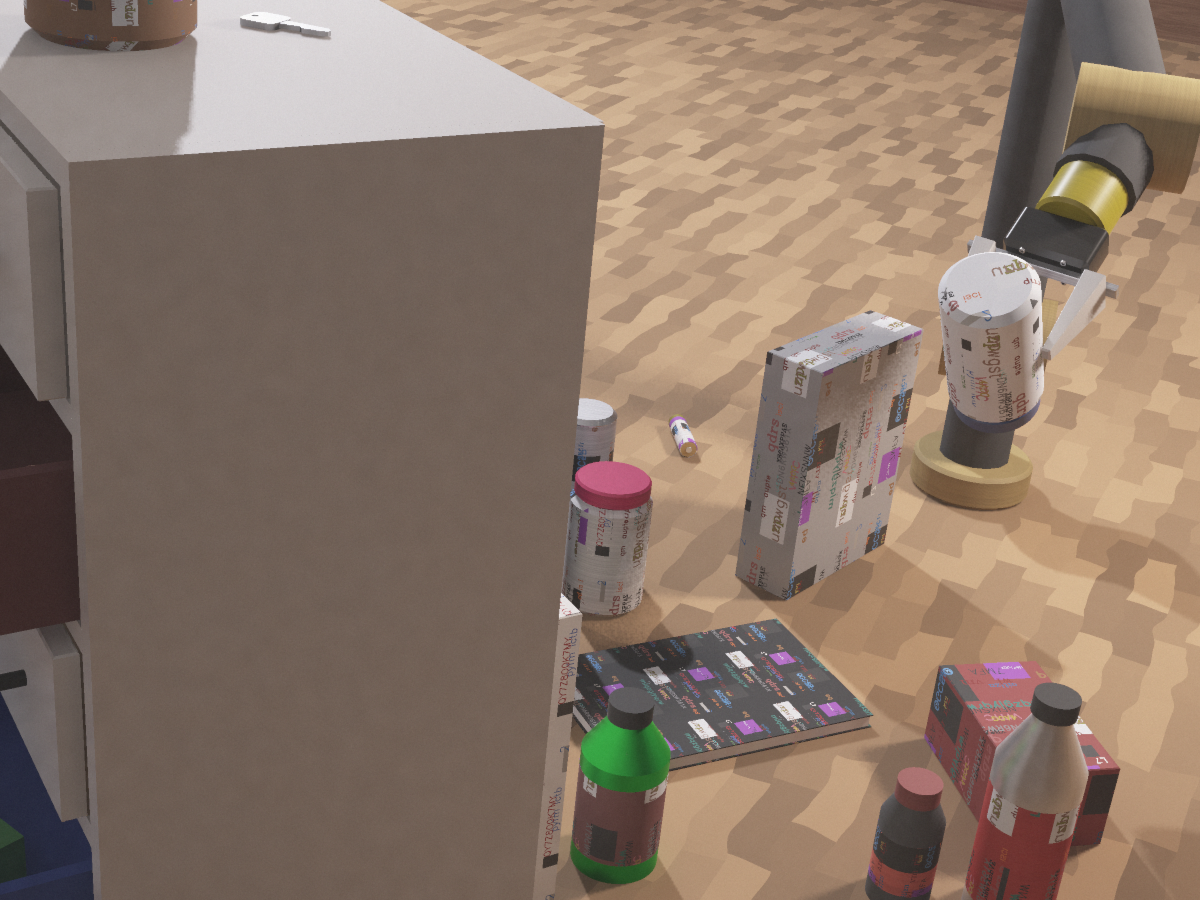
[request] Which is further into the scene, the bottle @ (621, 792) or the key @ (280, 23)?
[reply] the bottle
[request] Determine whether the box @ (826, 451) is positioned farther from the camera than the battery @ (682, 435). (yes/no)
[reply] no
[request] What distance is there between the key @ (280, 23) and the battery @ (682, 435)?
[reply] approximately 93.4 centimeters
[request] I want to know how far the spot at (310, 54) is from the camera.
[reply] approximately 84.3 centimeters
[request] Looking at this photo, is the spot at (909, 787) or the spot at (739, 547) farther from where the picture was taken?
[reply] the spot at (739, 547)
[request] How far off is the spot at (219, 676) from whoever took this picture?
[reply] approximately 79.3 centimeters
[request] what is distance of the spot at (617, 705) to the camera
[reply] approximately 112.0 centimeters
